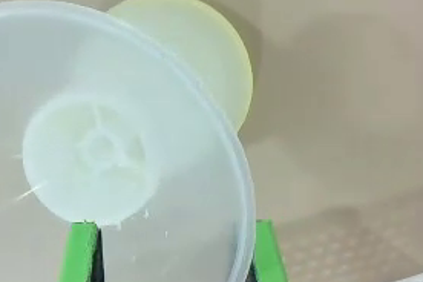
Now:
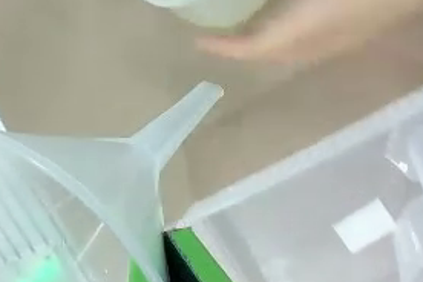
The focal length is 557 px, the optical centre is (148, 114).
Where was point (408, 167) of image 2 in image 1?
out of view
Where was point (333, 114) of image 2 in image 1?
out of view
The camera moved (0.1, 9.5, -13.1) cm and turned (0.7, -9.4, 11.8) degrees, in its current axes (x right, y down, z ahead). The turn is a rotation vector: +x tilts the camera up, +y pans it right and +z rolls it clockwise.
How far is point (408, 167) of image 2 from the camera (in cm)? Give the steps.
Match in image 1: out of view, so can't triangulate
Estimated depth: about 45.9 cm
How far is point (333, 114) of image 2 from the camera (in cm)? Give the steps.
Match in image 1: out of view, so can't triangulate
Estimated depth: about 46.8 cm
